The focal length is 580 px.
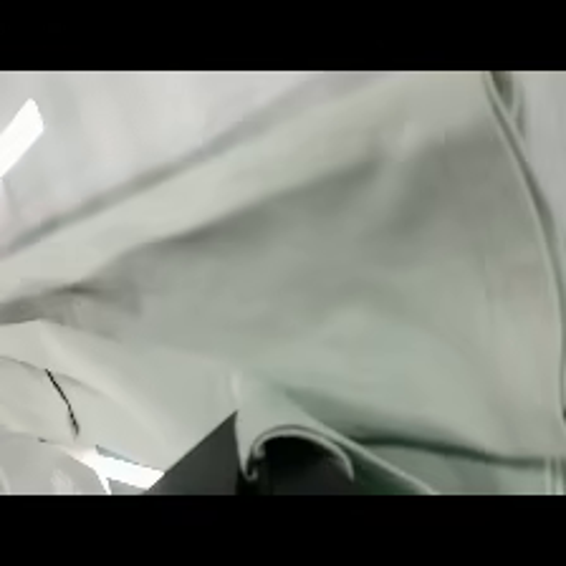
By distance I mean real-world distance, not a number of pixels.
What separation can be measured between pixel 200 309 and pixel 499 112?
0.201m

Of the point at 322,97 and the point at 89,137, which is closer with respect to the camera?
the point at 322,97

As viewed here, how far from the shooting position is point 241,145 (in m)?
0.279

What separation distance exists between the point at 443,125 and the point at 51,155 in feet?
1.016

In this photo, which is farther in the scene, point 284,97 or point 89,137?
point 89,137

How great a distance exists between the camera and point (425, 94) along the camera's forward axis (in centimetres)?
20.4

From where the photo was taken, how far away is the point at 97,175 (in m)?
0.389

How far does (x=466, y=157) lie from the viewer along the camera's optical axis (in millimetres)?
205

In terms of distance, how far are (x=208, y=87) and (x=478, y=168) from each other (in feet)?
0.468

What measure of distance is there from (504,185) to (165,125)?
18.9 cm

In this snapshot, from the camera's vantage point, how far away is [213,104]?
0.286m

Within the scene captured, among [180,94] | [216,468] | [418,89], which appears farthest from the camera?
[180,94]

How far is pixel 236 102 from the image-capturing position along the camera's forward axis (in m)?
0.274

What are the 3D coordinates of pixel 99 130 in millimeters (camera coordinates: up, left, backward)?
(118, 94, -372)

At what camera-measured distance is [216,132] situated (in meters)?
0.290

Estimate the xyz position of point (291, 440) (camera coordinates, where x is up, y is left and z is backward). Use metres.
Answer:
(-0.036, -0.013, -0.164)

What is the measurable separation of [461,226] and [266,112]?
0.332 feet

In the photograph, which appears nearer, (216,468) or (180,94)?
(216,468)

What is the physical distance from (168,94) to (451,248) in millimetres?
174

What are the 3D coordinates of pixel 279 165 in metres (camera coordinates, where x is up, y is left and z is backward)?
(0.068, -0.015, -0.265)

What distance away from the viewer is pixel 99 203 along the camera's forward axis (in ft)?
1.302

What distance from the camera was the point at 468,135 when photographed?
200 mm

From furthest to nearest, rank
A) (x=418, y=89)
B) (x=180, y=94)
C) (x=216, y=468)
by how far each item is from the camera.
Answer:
1. (x=180, y=94)
2. (x=418, y=89)
3. (x=216, y=468)
